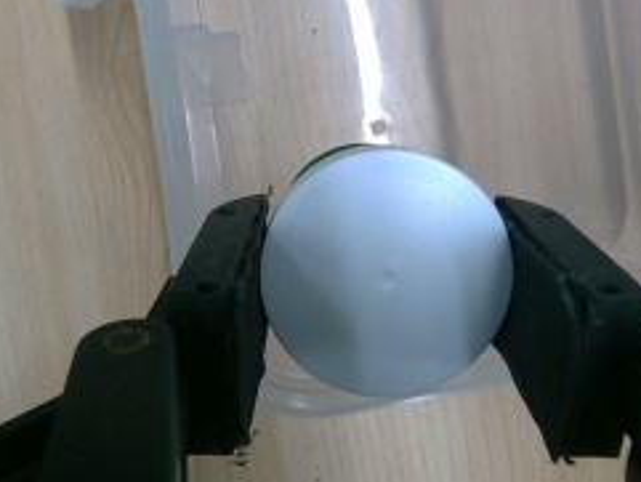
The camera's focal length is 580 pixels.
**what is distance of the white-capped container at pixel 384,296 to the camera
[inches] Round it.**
4 in

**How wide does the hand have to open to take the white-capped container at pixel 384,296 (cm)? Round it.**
4 cm

